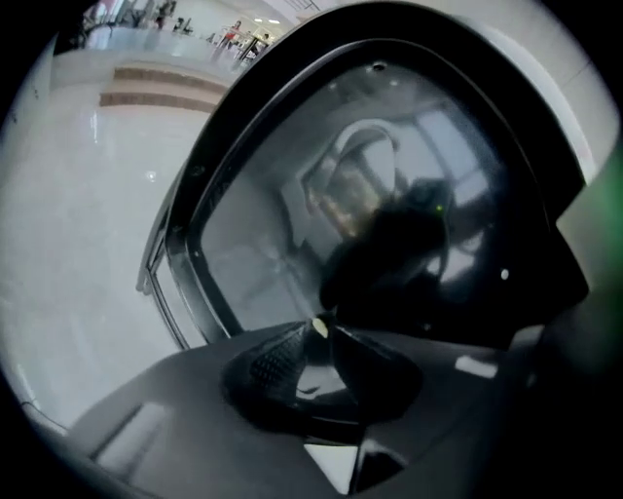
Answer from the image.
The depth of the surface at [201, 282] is 20 centimeters.
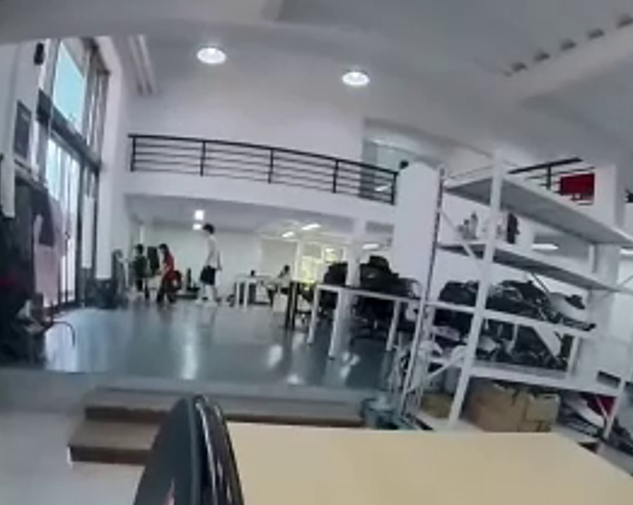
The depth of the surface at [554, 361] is 324 centimeters.
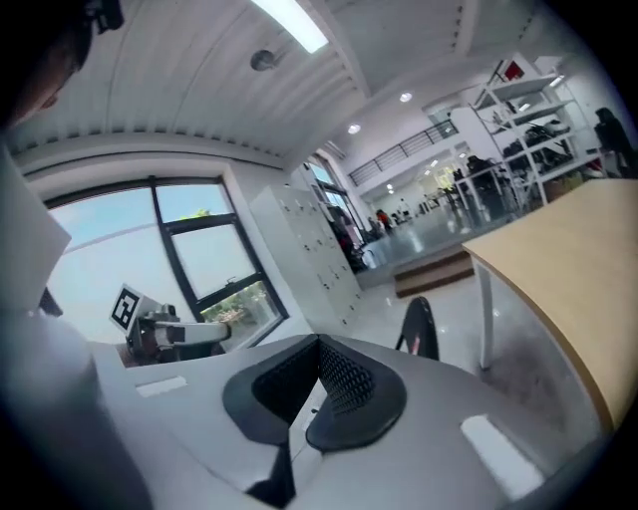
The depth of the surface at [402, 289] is 173 centimeters.
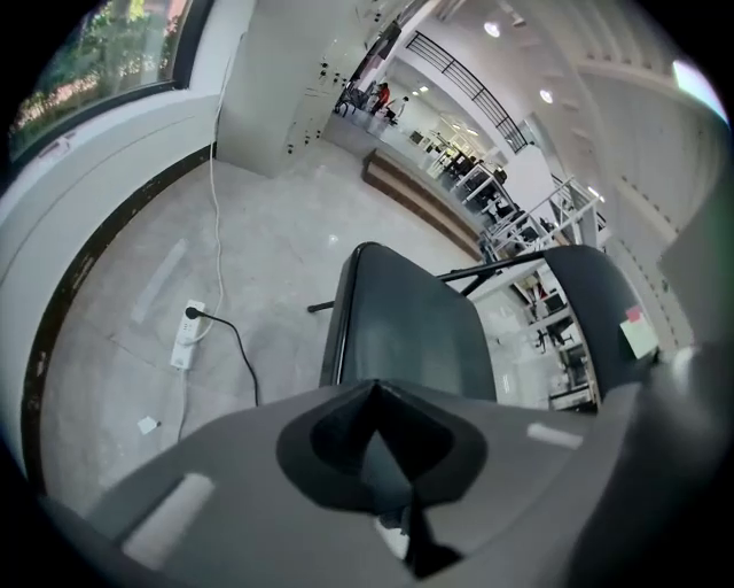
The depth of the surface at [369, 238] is 100 centimeters.
